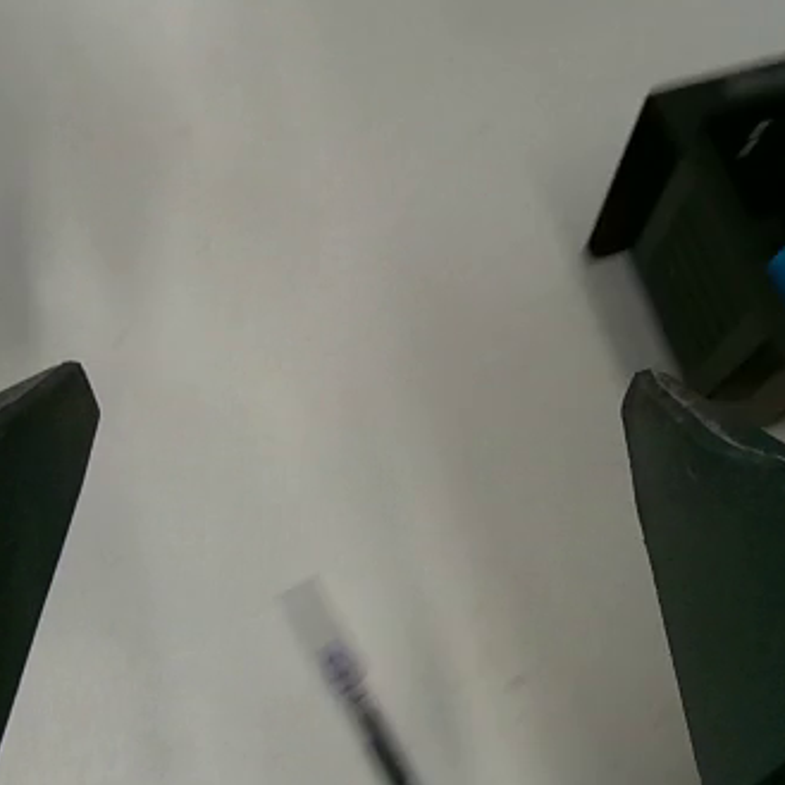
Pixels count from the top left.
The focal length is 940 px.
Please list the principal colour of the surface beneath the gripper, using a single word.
Grey
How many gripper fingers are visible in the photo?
Two gripper fingers are visible.
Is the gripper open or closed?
The gripper is open.
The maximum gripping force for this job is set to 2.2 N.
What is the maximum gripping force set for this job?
The maximum gripping force is set to 2.2 N.
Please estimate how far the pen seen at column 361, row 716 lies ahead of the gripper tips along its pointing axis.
I'd say 1.8 cm.
